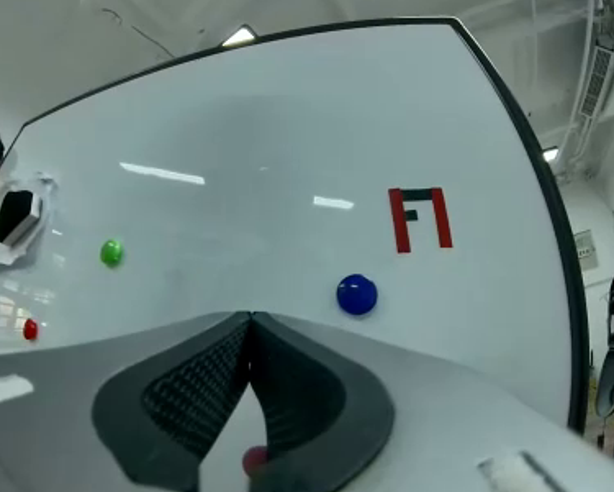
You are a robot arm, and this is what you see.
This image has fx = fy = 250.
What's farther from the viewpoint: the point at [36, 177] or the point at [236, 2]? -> The more distant is the point at [236, 2].
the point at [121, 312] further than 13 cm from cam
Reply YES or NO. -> YES
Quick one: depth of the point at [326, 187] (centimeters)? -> Estimated at 22.7 cm.
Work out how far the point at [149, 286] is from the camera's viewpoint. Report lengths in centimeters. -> Somewhere near 21.9 cm.
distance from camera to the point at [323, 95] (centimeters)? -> Close to 26.0 cm.
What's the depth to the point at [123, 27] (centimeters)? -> The depth is 108.8 cm.
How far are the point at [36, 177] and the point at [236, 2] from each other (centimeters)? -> Just about 240.1 cm.
